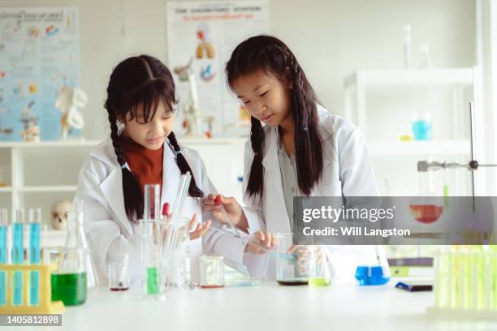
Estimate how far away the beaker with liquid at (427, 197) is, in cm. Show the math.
Edges: (435, 171), (422, 223)
Actual size: about 19.8 cm
Size in pixels = sqrt((435 - 422)^2 + (223 - 171)^2) = 54 px
Focal length: about 690 px
Distance from the camera = focal length * actual size / size in pixels = 690 * 19.8 / 54 = 253.0 cm
